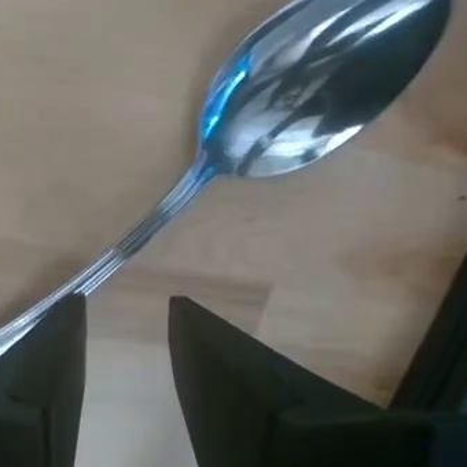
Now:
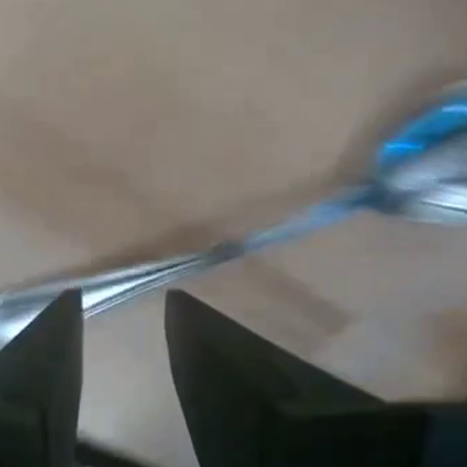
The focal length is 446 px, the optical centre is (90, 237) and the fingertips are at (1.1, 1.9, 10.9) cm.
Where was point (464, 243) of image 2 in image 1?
[320, 190]
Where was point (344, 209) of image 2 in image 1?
[199, 181]
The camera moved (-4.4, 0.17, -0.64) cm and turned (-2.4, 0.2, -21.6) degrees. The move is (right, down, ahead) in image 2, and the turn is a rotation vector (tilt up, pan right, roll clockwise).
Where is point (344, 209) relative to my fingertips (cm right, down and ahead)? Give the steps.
Match in image 1: (199, 181)
Lens distortion: small
Without the rotation = (199, 181) rotated by (2.4, -0.2, 21.6) degrees = (214, 206)
Shift in x = 214 - 344 = -130 px
Pixels from centre = 214 - 90 = 124 px
Depth = (focal length * move right - pixels from centre * move ahead) / shift = (446 * (-4.4) - 124 * (-0.64)) / (-130) = (-1962.4 - (-79.36)) / (-130) = -1883.04 / (-130) = 14.5 cm
Right of the camera = (x - centre x) * depth / focal length = (344 - 90) * 14.5 / 446 = 8.3 cm
Down from the camera = (y - centre y) * depth / focal length = (209 - 237) * 14.5 / 446 = -0.9 cm
From the fingertips = (right, down, depth) - fingertips = (8.3, -0.9, 14.5) - (1.1, 1.9, 10.9) = (7.2, -2.8, 3.6) cm
Would the fingertips close on that exact spot? no
